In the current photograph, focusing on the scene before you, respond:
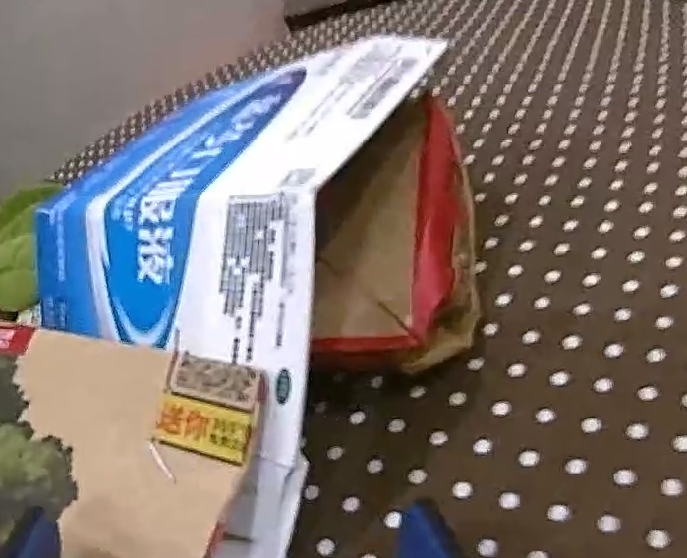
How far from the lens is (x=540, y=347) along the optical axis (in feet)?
0.50

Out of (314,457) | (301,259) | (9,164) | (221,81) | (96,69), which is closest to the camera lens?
(301,259)

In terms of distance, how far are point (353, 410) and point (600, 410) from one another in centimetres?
6.4

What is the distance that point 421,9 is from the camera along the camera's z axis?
0.37 metres

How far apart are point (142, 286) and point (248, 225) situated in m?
0.03

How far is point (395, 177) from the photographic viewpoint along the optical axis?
15.8 cm

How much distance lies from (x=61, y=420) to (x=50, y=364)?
0.02 m

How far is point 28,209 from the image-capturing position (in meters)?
0.25

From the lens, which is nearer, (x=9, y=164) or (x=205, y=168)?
(x=205, y=168)

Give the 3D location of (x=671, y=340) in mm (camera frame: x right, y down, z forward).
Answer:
(84, 12, 138)

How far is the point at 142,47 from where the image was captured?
108.8 cm

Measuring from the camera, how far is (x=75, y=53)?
108.0cm

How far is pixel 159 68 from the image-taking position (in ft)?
3.67

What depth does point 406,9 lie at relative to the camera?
1.249ft

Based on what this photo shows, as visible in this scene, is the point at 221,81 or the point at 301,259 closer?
the point at 301,259

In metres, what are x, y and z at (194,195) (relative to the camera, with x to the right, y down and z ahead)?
(-0.035, -0.021, 0.142)

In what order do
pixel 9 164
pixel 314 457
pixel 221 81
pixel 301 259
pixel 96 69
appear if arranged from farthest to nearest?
pixel 9 164 → pixel 96 69 → pixel 221 81 → pixel 314 457 → pixel 301 259

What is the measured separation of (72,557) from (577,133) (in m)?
0.21

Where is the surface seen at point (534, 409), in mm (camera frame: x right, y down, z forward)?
(46, 29, 138)

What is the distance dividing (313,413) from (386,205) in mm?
58

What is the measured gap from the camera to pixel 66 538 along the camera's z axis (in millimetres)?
111

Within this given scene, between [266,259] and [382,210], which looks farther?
[382,210]

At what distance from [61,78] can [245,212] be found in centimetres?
119.2
